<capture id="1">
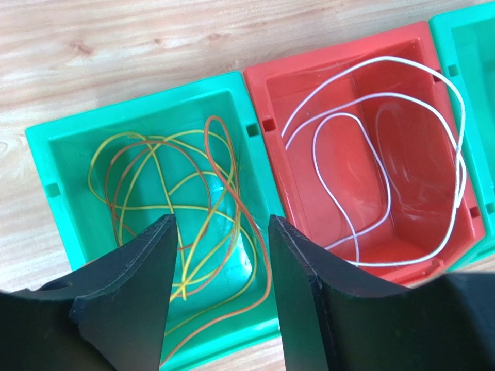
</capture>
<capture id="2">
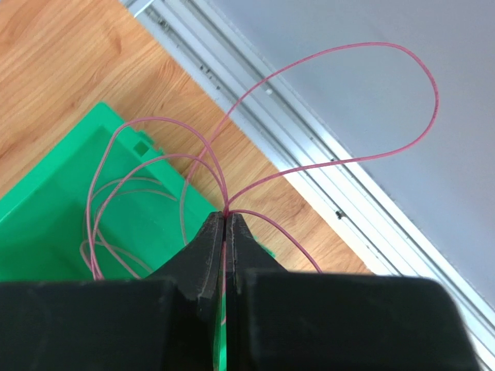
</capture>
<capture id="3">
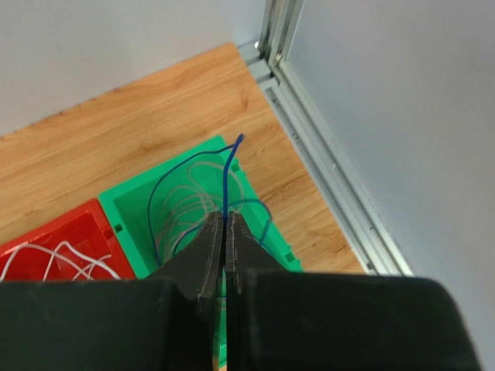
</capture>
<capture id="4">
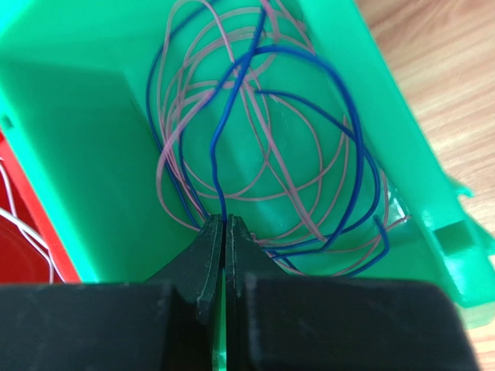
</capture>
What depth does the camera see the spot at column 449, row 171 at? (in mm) 147
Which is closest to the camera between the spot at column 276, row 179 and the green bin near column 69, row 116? green bin near column 69, row 116
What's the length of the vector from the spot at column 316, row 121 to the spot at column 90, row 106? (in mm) 104
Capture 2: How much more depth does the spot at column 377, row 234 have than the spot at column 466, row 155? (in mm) 74
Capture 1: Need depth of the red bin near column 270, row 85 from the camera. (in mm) 208
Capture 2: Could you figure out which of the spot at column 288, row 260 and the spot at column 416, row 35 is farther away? spot at column 288, row 260
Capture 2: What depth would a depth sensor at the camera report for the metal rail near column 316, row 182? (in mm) 300
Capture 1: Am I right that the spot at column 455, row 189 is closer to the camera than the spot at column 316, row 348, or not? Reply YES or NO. NO
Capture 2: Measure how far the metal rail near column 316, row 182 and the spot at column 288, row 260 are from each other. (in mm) 75
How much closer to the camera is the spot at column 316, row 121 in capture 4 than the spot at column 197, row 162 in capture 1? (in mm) 99
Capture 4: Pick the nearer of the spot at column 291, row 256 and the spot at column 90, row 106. spot at column 90, row 106
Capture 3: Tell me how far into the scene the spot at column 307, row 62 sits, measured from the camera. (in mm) 422
